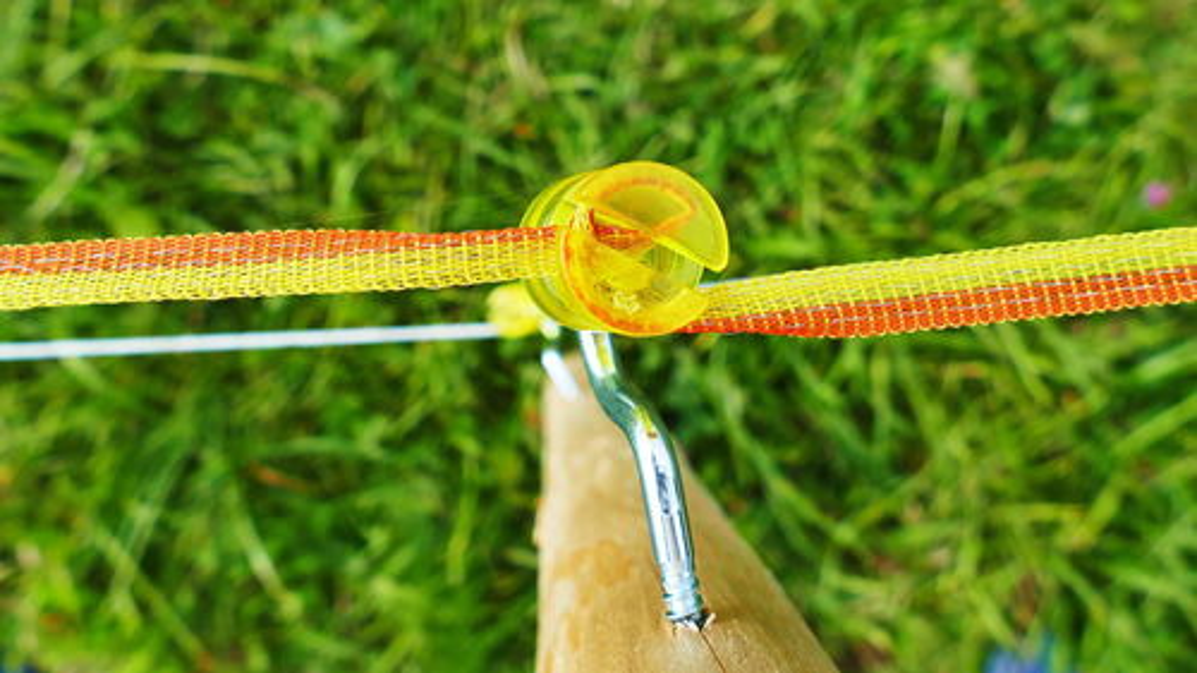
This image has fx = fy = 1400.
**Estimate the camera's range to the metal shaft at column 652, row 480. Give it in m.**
It's roughly 0.322 m from the lens.

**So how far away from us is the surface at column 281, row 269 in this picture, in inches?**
The camera is 13.0 in from the surface at column 281, row 269.

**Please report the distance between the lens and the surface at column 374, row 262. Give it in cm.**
It's 32.9 cm away.

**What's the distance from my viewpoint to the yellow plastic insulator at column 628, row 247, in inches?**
Somewhere near 12.4 in.

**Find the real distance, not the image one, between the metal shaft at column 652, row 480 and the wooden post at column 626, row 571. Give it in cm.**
Approximately 3.1 cm.

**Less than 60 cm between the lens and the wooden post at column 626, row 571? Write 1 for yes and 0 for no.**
1

